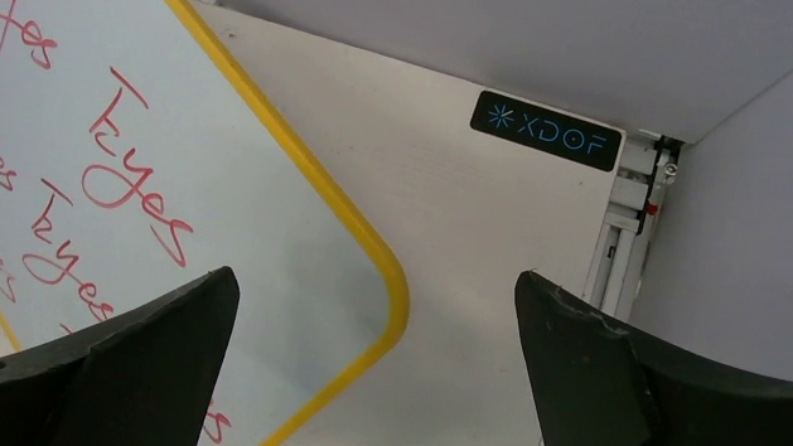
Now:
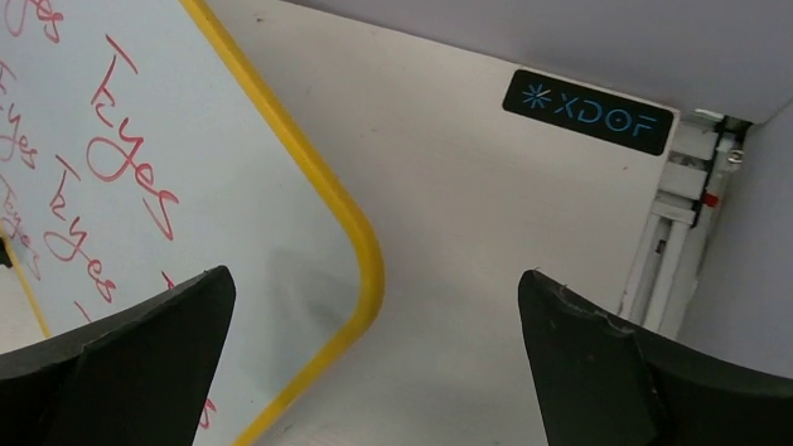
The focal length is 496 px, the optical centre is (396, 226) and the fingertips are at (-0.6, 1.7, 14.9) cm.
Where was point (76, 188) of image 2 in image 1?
[66, 212]
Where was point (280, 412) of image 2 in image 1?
[301, 425]
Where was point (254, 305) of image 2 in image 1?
[266, 321]
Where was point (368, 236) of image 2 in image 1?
[387, 253]
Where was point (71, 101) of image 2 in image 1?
[64, 128]
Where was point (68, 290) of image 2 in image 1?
[52, 312]
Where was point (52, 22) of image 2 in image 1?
[41, 47]
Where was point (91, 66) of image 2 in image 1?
[90, 96]
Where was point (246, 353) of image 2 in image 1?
[263, 365]
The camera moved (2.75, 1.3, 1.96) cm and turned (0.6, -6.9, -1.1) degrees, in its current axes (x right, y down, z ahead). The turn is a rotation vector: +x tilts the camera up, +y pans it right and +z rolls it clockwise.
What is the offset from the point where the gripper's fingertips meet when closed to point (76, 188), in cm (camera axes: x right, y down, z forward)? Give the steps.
Match in image 1: (66, 212)
Lens distortion: small
Without the rotation = (66, 212) rotated by (-0.6, 6.9, 1.1) degrees = (146, 213)
Disparity in x = 146 − 76 = 70 px
Pixels from centre = 146 − 396 = -250 px
Depth = (focal length × move right − pixels from centre × move ahead) / disparity = (496 × 2.75 − (-250) × 1.96) / 70 = (1364 − (-490)) / 70 = 1854 / 70 = 26.5 cm
Right of the camera ≈ -17.4 cm
Down from the camera ≈ -2.1 cm
From the fingertips = (right, down, depth) − fingertips = (-17.4, -2.1, 26.5) − (-0.6, 1.7, 14.9) = (-16.8, -3.8, 11.6) cm
Would closing now pinch that exact spot? no
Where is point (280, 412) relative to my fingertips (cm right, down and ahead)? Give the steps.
Match in image 1: (301, 425)
Lens distortion: small
Without the rotation = (301, 425) rotated by (-0.6, 6.9, 1.1) degrees = (358, 427)
Disparity in x = 358 − 280 = 78 px
Pixels from centre = 358 − 396 = -38 px
Depth = (focal length × move right − pixels from centre × move ahead) / disparity = (496 × 2.75 − (-38) × 1.96) / 78 = (1364 − (-74.48)) / 78 = 1438.48 / 78 = 18.4 cm
Right of the camera = (x − centre x) × depth / focal length = (280 − 396) × 18.4 / 496 = -4.3 cm
Down from the camera = (y − centre y) × depth / focal length = (412 − 226) × 18.4 / 496 = 6.9 cm
From the fingertips = (right, down, depth) − fingertips = (-4.3, 6.9, 18.4) − (-0.6, 1.7, 14.9) = (-3.7, 5.2, 3.5) cm
Would closing now pinch that exact spot? no
